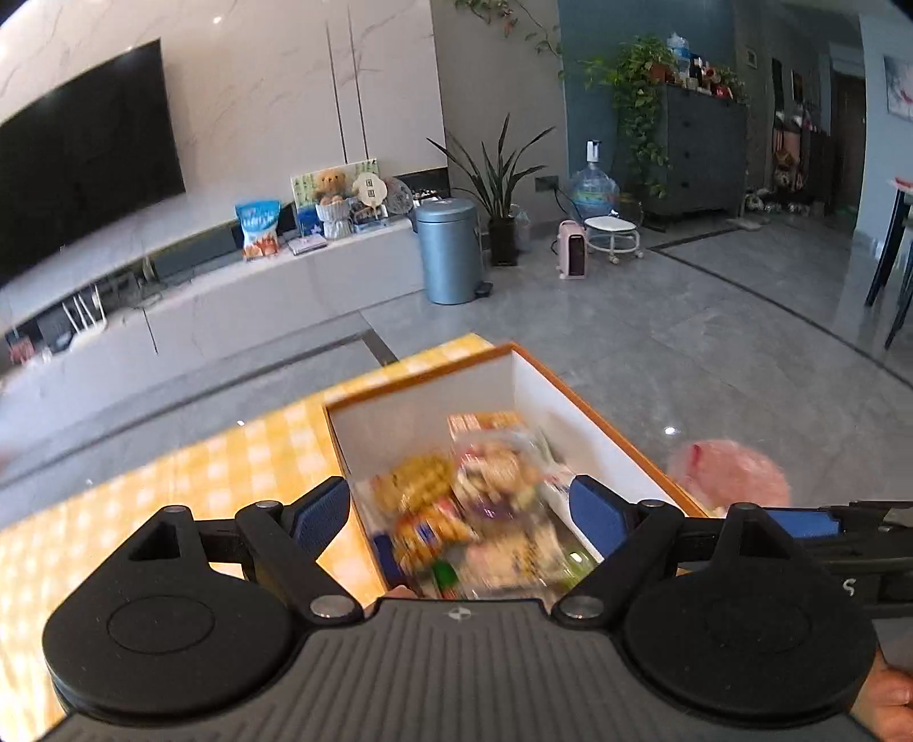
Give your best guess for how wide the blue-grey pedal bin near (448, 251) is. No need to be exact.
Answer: Around 0.25 meters
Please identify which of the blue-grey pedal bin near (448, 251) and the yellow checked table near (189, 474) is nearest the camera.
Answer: The yellow checked table
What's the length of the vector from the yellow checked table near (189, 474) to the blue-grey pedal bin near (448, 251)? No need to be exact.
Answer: Around 1.31 meters
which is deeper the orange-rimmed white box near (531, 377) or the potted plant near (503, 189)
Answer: The potted plant
